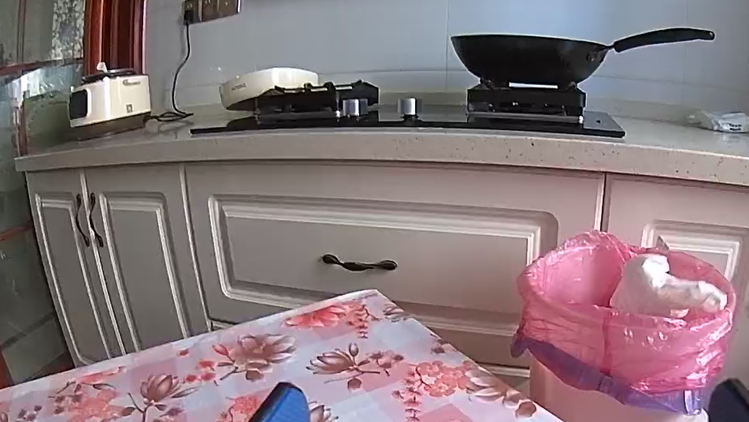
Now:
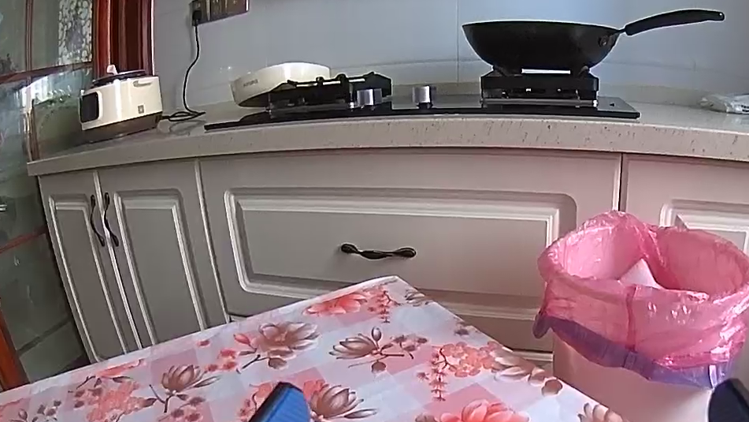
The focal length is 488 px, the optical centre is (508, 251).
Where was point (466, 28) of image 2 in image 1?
[455, 40]
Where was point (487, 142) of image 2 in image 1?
[470, 158]
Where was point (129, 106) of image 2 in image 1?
[118, 105]
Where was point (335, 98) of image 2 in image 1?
[322, 106]
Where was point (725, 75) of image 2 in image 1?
[715, 88]
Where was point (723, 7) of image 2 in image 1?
[714, 26]
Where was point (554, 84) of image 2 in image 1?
[540, 99]
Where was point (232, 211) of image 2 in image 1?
[216, 216]
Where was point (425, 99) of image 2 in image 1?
[410, 111]
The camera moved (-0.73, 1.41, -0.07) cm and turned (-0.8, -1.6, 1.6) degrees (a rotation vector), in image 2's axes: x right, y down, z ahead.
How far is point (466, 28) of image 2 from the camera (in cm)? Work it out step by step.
In image 1: (455, 40)
Lens distortion: too large to triangulate
Estimated depth ≈ 84.0 cm
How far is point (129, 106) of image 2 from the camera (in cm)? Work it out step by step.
In image 1: (118, 105)
Lens distortion: too large to triangulate
Estimated depth ≈ 104.7 cm
